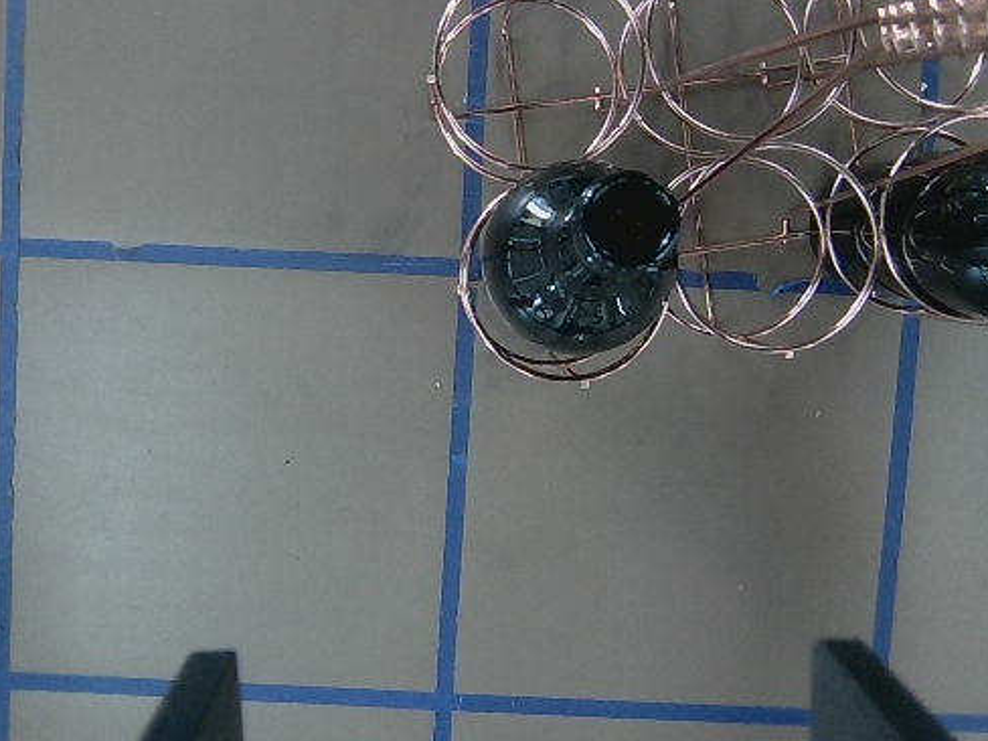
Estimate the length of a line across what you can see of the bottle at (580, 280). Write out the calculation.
True span ≈ 6.8 cm
Opposite edges: (580, 162), (580, 353)
Span in pixels = 353 - 162 = 191 px
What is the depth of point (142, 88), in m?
0.490
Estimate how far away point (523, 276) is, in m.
0.327
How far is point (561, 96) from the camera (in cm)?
49.1
